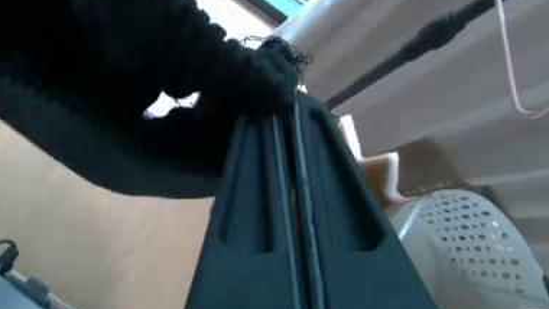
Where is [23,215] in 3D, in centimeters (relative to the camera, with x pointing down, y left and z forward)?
(14.8, 60.5, 108.7)

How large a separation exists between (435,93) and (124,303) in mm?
883

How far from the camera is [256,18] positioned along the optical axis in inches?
54.65

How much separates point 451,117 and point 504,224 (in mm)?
346

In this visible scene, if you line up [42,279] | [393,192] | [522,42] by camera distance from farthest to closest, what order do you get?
[393,192], [42,279], [522,42]

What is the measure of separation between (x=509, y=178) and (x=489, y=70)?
0.332 meters

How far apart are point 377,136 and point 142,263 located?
713 mm

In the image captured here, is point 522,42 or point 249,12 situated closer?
point 522,42

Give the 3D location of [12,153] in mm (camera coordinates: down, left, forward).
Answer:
(-2, 645, 1098)

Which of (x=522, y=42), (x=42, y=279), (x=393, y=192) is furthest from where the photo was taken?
(x=393, y=192)

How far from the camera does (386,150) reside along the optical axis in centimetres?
132.8

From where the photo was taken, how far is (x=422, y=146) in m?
1.207

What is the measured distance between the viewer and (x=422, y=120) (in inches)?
44.22

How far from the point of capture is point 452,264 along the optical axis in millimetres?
1386

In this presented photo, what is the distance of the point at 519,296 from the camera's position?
1.186 m

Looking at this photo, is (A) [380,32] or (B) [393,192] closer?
(A) [380,32]

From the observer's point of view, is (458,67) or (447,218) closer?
(458,67)

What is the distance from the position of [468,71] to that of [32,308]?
3.041 ft

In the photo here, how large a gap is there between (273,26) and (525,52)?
2.538 feet

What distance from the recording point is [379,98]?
3.871ft

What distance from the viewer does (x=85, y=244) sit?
3.706 ft

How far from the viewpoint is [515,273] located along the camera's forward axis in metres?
1.203

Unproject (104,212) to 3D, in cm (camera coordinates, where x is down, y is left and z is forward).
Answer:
(14.7, 43.1, 115.6)
